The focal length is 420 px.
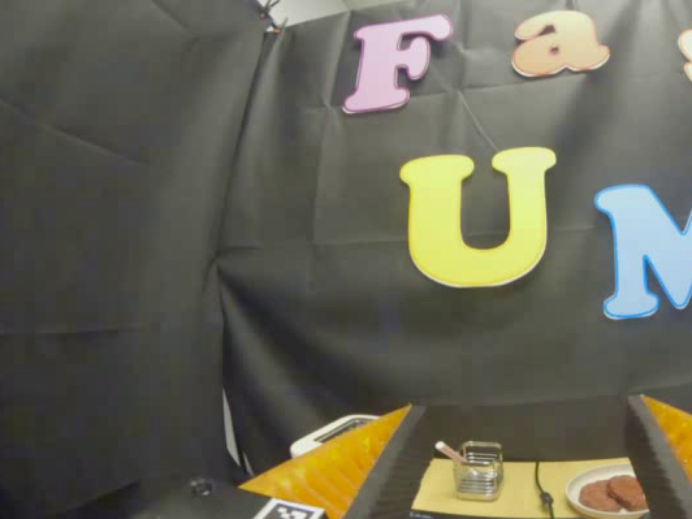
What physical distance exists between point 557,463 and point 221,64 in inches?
59.81

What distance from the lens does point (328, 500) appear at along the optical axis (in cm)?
9.3

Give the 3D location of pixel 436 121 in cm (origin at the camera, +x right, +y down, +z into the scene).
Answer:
(20.7, -38.6, 96.0)

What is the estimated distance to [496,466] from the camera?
664 mm

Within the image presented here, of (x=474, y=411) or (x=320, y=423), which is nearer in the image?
(x=474, y=411)

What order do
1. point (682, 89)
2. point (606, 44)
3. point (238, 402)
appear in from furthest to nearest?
point (238, 402) → point (606, 44) → point (682, 89)

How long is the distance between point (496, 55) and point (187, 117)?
34.33 inches

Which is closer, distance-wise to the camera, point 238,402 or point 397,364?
point 397,364

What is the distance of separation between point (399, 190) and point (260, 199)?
15.85 inches

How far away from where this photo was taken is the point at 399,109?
1011mm

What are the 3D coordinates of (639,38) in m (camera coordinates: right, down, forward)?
(0.718, -0.686, 0.751)

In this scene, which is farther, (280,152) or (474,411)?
(280,152)

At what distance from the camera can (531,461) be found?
76.9cm

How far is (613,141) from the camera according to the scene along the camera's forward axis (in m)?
0.761

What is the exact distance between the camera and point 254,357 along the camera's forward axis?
42.14 inches

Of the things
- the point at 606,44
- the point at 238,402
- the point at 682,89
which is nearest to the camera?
the point at 682,89

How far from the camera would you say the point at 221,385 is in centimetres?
103.4

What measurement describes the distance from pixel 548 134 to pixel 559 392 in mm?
671

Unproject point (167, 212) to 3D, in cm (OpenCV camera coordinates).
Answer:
(-47.4, -11.7, 100.1)

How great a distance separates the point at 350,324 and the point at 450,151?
20.42 inches

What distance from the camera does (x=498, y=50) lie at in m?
0.927

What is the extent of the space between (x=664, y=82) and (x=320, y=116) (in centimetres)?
92.9

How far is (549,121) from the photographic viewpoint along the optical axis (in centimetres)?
83.5
